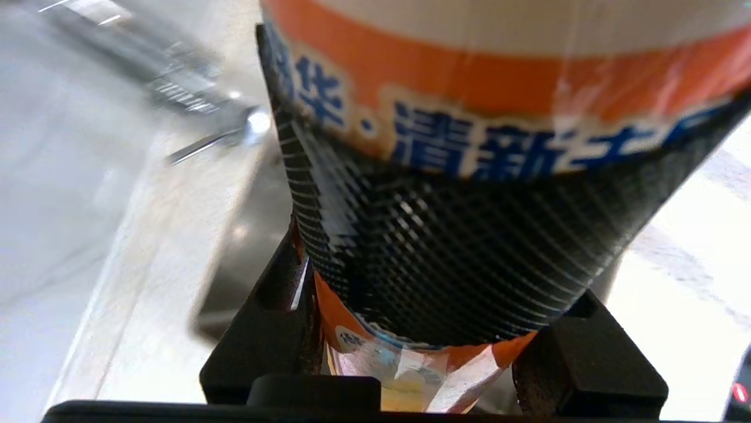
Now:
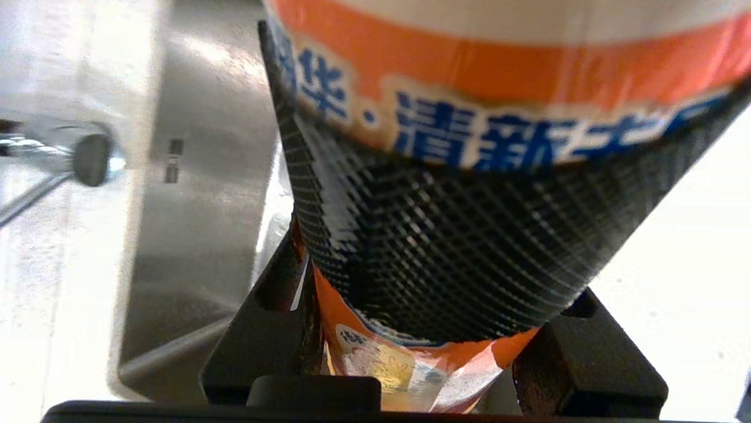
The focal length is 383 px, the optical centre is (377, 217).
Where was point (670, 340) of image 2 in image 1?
[697, 308]
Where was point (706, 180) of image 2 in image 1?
[723, 191]
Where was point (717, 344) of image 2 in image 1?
[734, 313]
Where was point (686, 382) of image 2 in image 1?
[709, 342]
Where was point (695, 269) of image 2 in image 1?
[716, 254]
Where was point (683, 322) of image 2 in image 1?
[707, 294]
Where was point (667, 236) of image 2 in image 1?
[695, 229]
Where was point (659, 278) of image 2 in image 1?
[688, 259]
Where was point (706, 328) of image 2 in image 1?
[725, 299]
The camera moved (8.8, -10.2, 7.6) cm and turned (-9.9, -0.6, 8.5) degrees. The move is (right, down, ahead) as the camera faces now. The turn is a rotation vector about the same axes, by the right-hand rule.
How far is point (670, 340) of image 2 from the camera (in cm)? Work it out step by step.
In image 1: (697, 308)
Lens distortion: small
Without the rotation = (697, 308) rotated by (9.9, 0.6, -8.5) degrees = (704, 193)
Disparity in y = 193 − 340 = -147 px
Pixels from centre = 193 − 217 = -24 px
Depth = (focal length × move down − pixels from centre × move ahead) ÷ disparity = (383 × (-10.2) − (-24) × 7.6) ÷ (-147) = (-3906.6 − (-182.4)) ÷ (-147) = -3724.2 ÷ (-147) = 25.3 cm
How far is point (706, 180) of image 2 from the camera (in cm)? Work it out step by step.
In image 1: (723, 191)
Lens distortion: small
Without the rotation = (723, 191) rotated by (9.9, 0.6, -8.5) degrees = (731, 68)
Disparity in y = 68 − 180 = -112 px
Pixels from centre = 68 − 217 = -149 px
Depth = (focal length × move down − pixels from centre × move ahead) ÷ disparity = (383 × (-10.2) − (-149) × 7.6) ÷ (-112) = (-3906.6 − (-1132.4)) ÷ (-112) = -2774.2 ÷ (-112) = 24.8 cm
